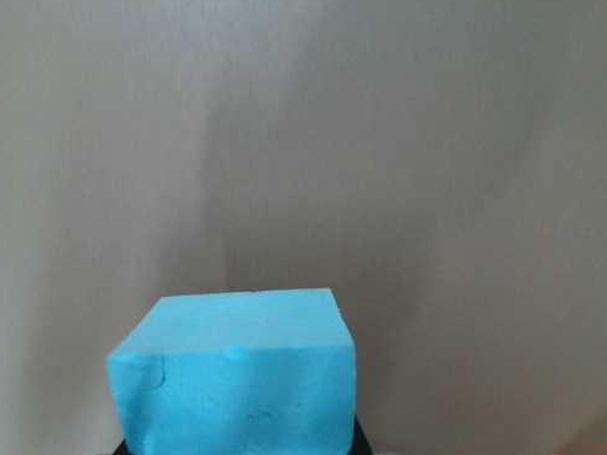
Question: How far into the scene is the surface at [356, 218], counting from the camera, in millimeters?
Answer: 226

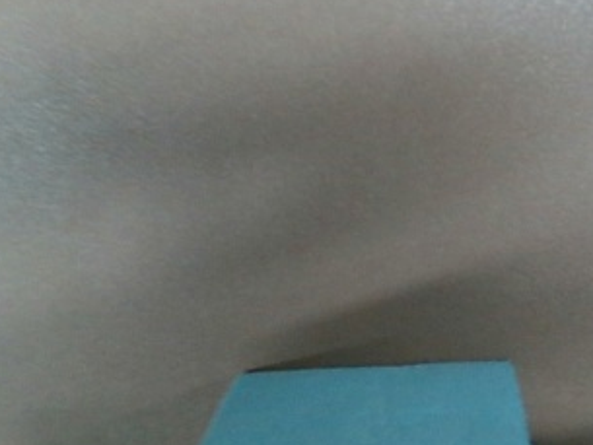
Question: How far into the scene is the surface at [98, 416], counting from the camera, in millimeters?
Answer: 180

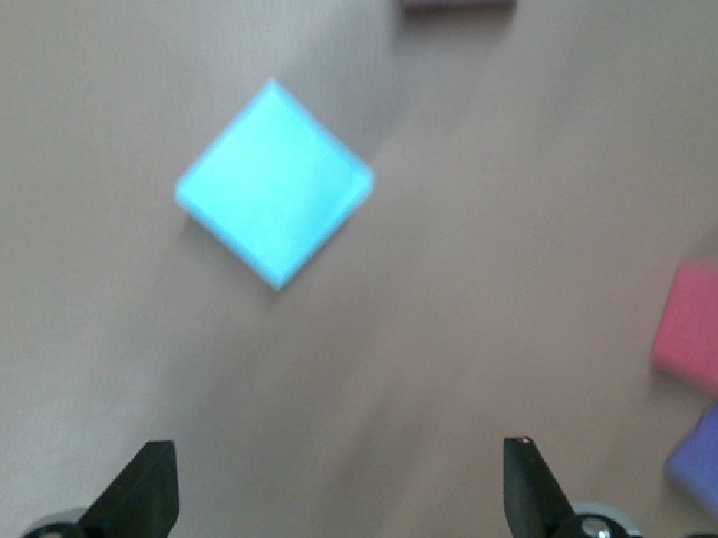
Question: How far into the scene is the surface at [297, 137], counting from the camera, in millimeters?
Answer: 224

